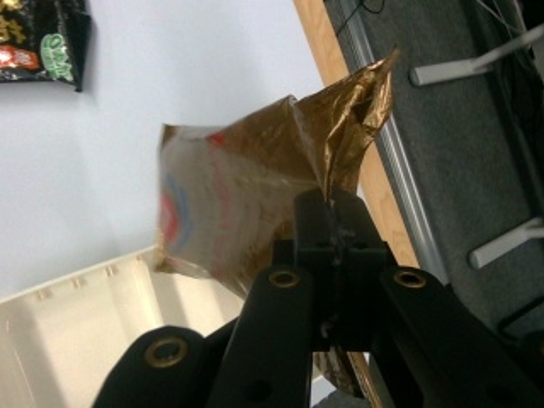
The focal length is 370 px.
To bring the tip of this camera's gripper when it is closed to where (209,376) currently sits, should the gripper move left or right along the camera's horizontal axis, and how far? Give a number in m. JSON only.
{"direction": "left", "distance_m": 0.024}

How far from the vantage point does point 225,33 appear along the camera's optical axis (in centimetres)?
39.9

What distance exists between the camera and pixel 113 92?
13.58 inches

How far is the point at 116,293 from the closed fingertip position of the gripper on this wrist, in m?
0.266

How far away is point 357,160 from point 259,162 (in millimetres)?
39

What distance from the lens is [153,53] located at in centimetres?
36.5

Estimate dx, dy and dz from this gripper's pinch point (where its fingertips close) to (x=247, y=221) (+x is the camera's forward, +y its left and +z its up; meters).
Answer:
(0.042, 0.024, -0.001)

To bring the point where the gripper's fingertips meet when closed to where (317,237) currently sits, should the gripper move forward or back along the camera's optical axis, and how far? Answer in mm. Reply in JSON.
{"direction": "back", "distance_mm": 30}

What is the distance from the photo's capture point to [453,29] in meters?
1.546

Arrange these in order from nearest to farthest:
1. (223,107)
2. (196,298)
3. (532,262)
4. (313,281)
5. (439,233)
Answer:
(313,281) < (196,298) < (223,107) < (439,233) < (532,262)

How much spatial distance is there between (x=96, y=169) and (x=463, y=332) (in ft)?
1.096

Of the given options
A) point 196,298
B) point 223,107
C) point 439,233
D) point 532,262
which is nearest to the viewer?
point 196,298

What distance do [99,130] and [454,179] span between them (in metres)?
1.426

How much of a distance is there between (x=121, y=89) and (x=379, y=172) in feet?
1.052

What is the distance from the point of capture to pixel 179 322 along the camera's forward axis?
1.112 feet

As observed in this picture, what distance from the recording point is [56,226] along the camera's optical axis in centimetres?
31.3

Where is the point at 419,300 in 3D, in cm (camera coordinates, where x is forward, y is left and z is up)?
(6.5, -2.7, -1.7)

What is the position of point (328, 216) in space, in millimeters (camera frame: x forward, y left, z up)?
(90, -14, -3)

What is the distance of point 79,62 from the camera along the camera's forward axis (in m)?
0.313

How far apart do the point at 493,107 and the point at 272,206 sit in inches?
72.18

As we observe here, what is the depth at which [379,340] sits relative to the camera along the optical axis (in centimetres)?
7.5

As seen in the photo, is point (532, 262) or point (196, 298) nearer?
point (196, 298)

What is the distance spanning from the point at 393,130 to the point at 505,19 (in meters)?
0.970

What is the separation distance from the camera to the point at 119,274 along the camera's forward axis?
32.5 centimetres

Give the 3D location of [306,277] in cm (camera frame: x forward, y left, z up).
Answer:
(7.2, -0.7, -1.4)

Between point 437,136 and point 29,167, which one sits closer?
point 29,167

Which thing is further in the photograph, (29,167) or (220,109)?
(220,109)
